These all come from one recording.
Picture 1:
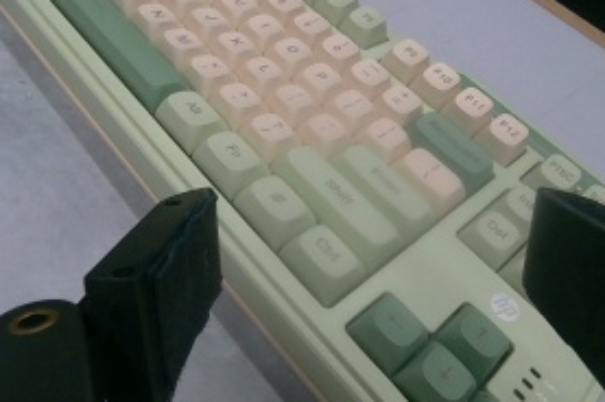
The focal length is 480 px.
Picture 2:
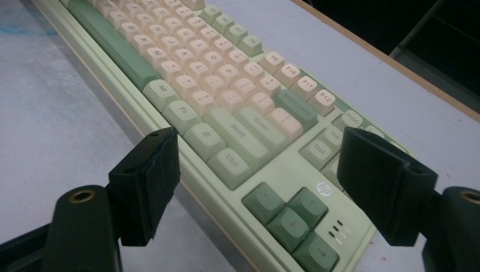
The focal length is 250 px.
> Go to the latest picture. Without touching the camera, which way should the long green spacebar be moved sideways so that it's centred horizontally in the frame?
right
